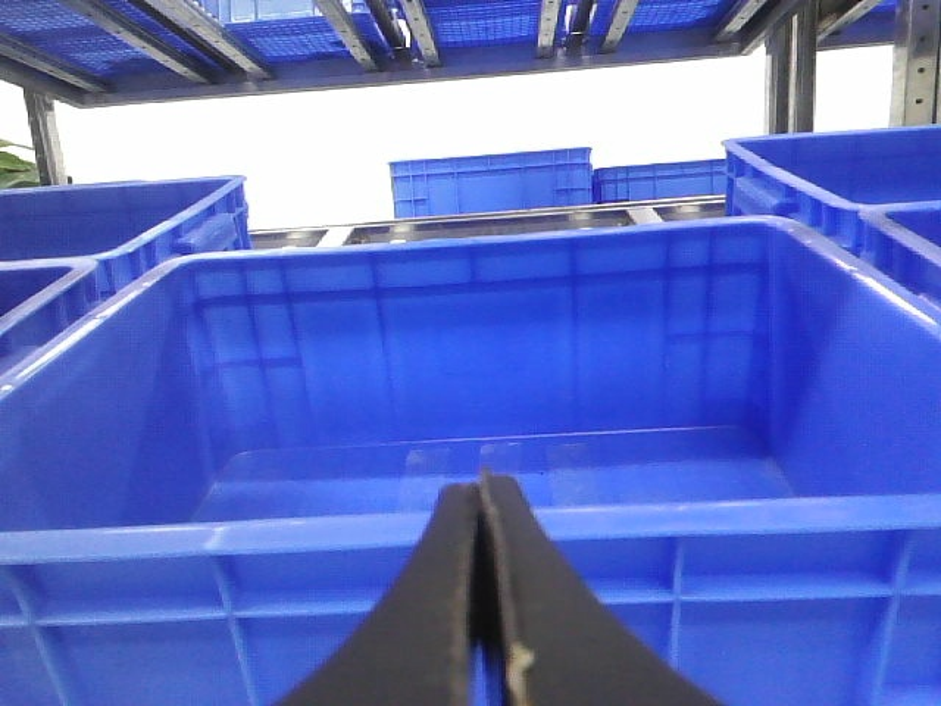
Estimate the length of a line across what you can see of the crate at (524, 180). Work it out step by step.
Real span ≈ 41.8 cm
Edges: (393, 190), (589, 176)
Span in pixels = √((589 - 393)² + (190 - 176)²) = 196 px
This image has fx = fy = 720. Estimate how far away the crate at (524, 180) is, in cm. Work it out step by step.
Depth = focal length × real span / span in pixels = 720 × 41.8 / 196 = 153.6 cm
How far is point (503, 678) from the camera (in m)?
0.077
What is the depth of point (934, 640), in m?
0.228
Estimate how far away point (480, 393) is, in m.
0.542
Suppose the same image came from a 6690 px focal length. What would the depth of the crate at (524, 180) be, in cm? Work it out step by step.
Depth = focal length × real span / span in pixels = 6690 × 41.8 / 196 = 1426.7 cm
